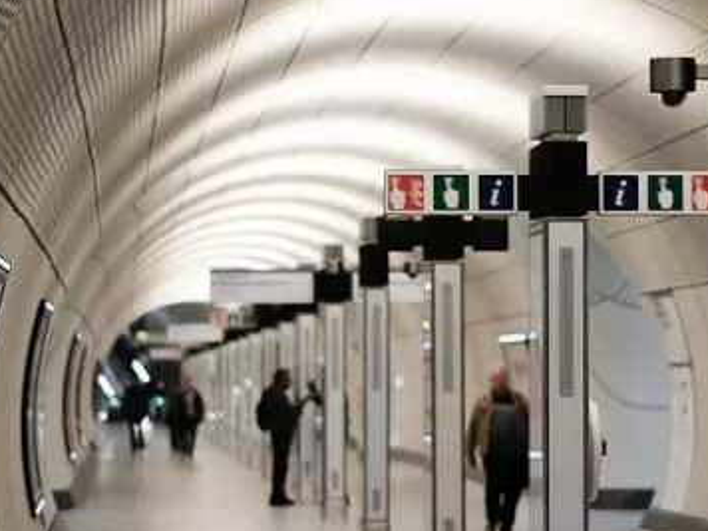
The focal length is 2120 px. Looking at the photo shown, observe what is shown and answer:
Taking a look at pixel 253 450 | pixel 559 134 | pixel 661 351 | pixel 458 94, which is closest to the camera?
pixel 559 134

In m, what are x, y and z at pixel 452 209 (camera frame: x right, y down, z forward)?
(0.58, -0.33, 12.51)

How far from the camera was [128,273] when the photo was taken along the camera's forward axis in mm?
39713

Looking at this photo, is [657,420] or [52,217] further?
[657,420]

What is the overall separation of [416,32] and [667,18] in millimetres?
3328

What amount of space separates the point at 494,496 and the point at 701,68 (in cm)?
1417

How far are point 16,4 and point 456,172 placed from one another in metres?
5.34

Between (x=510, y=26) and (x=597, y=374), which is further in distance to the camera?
(x=597, y=374)

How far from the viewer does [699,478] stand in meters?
22.7

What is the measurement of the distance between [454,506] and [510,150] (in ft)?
28.5

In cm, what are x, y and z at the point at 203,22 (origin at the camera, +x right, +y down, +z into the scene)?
(-94, -152, 1338)

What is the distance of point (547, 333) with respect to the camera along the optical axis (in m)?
11.8

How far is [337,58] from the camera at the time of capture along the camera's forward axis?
19.8 m

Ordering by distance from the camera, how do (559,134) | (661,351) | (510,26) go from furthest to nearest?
(661,351)
(510,26)
(559,134)

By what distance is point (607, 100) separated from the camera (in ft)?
64.5

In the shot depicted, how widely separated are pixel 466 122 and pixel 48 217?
33.3 feet

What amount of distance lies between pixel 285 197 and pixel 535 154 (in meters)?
23.2

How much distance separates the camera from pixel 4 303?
13.0 meters

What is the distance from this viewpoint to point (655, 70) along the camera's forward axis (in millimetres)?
8293

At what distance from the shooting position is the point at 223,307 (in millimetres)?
66879

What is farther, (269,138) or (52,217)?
(269,138)

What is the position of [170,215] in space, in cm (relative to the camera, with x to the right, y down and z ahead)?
(-270, -73, 3135)

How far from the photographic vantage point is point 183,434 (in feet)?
162
